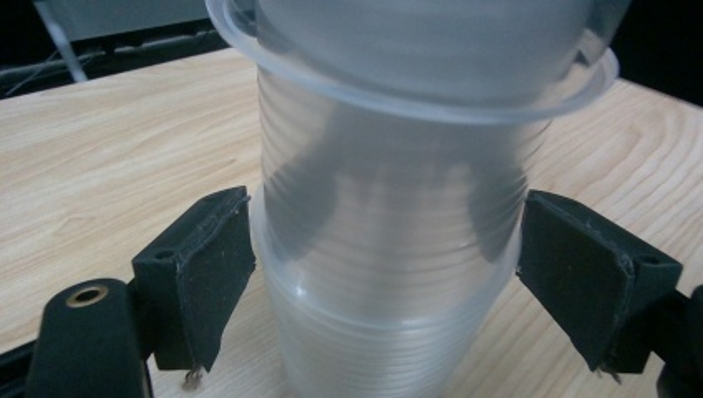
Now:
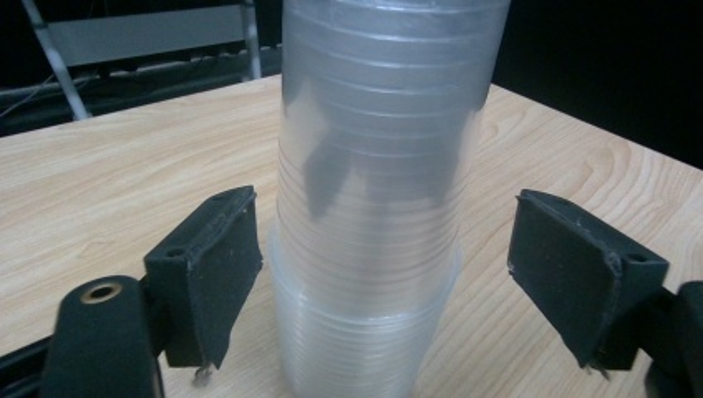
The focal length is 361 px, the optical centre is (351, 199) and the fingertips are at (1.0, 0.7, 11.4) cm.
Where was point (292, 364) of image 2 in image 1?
[294, 367]
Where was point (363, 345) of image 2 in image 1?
[380, 350]
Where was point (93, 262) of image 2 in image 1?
[71, 241]
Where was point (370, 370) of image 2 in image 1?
[390, 378]
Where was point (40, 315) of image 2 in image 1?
[6, 303]
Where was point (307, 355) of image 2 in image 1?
[309, 361]
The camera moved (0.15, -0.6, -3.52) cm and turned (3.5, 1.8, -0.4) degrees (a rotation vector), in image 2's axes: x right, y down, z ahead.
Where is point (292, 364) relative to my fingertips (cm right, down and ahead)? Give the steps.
Same point in image 1: (294, 367)
Lens distortion: small
With the camera's turn undone = (294, 367) rotated by (-3.5, -1.8, 0.4) degrees = (279, 395)
Parallax in y = 395 − 364 = 31 px
Pixels from centre = 395 − 199 = 196 px
Depth = (focal length × move down − pixels from centre × move ahead) / parallax = (361 × (-0.6) − 196 × (-3.52)) / 31 = (-216.6 − (-689.92)) / 31 = 473.32 / 31 = 15.3 cm
Right of the camera = (x − centre x) × depth / focal length = (292 − 351) × 15.3 / 361 = -2.5 cm
Down from the camera = (y − centre y) × depth / focal length = (364 − 199) × 15.3 / 361 = 7.0 cm
From the fingertips = (right, down, depth) − fingertips = (-2.5, 7.0, 15.3) − (1.0, 0.7, 11.4) = (-3.5, 6.3, 3.9) cm
Would the fingertips close on that exact spot? no
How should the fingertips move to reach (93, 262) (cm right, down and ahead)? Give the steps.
Same point in image 1: (71, 241)
Lens distortion: small
With the camera's turn undone = (71, 241) rotated by (-3.5, -1.8, 0.4) degrees = (49, 263)
Parallax in x = 49 − 93 = -44 px
Pixels from centre = 49 − 351 = -302 px
Depth = (focal length × move right − pixels from centre × move ahead) / parallax = (361 × 0.15 − (-302) × (-3.52)) / (-44) = (54.15 − 1063.04) / (-44) = -1008.89 / (-44) = 22.9 cm
Right of the camera ≈ -16.5 cm
Down from the camera ≈ 4.1 cm
From the fingertips = (right, down, depth) − fingertips = (-16.5, 4.1, 22.9) − (1.0, 0.7, 11.4) = (-17.5, 3.4, 11.5) cm
Would the fingertips close on that exact spot? no
